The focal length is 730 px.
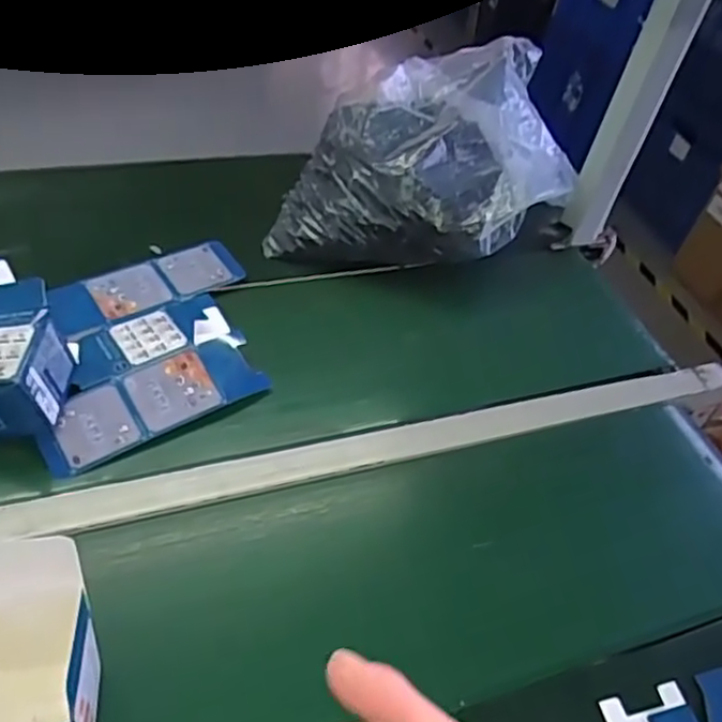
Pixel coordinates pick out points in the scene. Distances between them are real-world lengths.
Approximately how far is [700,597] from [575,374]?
32.5 centimetres

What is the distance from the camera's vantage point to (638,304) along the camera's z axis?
200.2 centimetres

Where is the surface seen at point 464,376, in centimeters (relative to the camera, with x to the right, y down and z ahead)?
(15.5, 2.3, 109.3)

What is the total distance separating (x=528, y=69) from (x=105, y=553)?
815 millimetres

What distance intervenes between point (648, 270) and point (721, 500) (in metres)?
1.334

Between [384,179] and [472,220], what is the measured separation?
11.7 cm

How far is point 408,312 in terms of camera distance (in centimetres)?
108.9

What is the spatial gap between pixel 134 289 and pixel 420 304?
426mm

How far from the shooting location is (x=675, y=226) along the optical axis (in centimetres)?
200.7

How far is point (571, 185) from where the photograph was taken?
0.978 meters

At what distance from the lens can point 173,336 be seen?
77.6cm

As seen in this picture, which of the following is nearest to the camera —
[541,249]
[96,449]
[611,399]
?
[96,449]

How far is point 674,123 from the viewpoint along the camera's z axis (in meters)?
1.953

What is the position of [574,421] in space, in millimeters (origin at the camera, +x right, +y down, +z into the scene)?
(239, 68, 815)

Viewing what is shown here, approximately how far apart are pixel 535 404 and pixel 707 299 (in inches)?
52.45

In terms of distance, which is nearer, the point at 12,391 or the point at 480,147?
the point at 12,391

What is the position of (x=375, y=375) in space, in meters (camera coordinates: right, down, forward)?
(0.022, 0.022, 1.121)

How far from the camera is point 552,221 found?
1065 mm

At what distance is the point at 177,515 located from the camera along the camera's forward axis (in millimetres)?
665

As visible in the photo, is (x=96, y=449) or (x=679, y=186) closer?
(x=96, y=449)

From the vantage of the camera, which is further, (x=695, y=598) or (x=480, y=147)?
(x=480, y=147)

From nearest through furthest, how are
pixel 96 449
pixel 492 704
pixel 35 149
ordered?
1. pixel 492 704
2. pixel 96 449
3. pixel 35 149

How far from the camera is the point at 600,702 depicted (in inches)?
23.97
